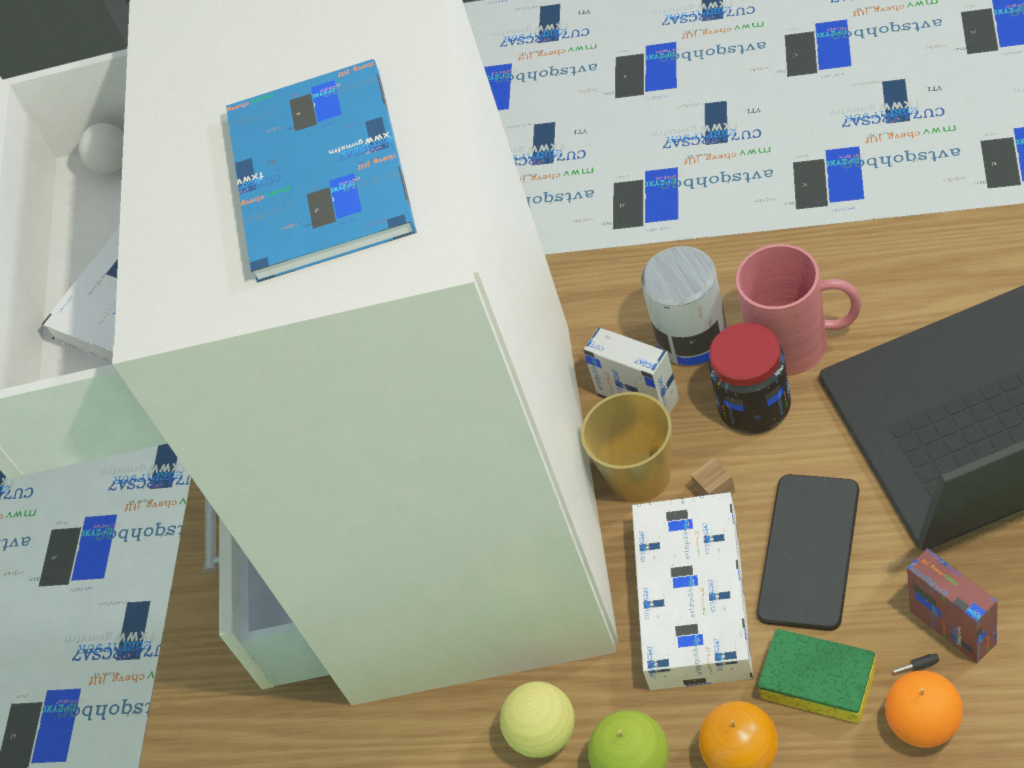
The plug @ (919, 663) is how far from the box @ (952, 605)? Use m.
0.08
distance from camera to the spot at pixel (310, 522)? Use m.
1.35
Find the distance between the spot at pixel (755, 737) and the ball @ (102, 148). Use m.
0.74
Depth estimate for the plug @ (919, 663), please. Use m.
1.50
i need the depth for the box @ (952, 605)
Use m.
1.45
Guess how far the spot at pixel (525, 378) is from the lens. Use m.
1.29
Which of the two, the spot at pixel (124, 463) or the ball @ (102, 148), is further from the camera?
spot at pixel (124, 463)
How far would I have to move to get from the spot at pixel (554, 404) to the spot at pixel (605, 607) in a straight line? Use m.
0.20
